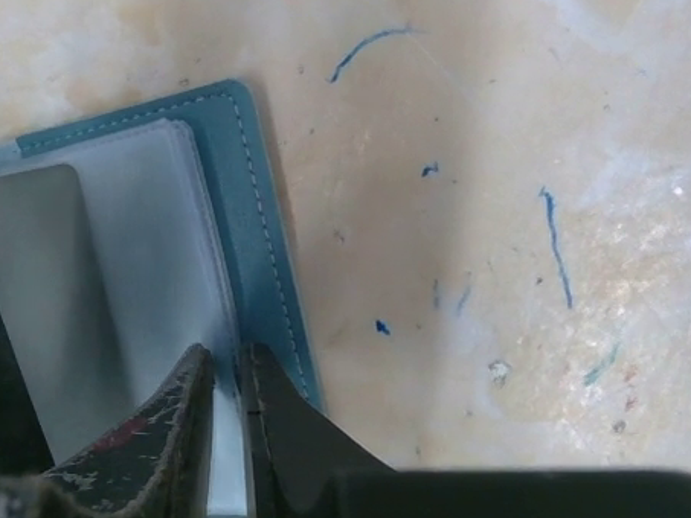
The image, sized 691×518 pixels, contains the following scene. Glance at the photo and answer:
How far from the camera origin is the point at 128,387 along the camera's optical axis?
0.163 metres

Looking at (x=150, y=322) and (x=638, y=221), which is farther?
(x=150, y=322)

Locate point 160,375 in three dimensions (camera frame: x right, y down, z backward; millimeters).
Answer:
(-46, 29, -159)

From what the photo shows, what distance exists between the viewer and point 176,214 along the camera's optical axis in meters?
0.148

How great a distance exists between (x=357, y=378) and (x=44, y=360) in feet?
0.250

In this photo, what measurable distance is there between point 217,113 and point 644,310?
0.096 metres

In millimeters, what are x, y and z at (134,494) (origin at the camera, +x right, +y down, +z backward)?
(-22, 25, -66)

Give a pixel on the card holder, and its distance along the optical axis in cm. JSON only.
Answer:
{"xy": [266, 223], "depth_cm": 14.6}

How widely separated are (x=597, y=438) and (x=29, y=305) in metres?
0.131

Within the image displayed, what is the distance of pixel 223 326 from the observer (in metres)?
0.152

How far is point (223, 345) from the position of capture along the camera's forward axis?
0.503 ft

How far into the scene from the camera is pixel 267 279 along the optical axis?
0.489ft

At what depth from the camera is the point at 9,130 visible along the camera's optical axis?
15.3 centimetres

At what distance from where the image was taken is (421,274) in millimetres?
144

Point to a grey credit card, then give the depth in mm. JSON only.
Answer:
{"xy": [28, 300], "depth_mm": 150}

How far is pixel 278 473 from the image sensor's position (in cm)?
7.7

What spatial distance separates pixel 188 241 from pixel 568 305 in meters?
0.082
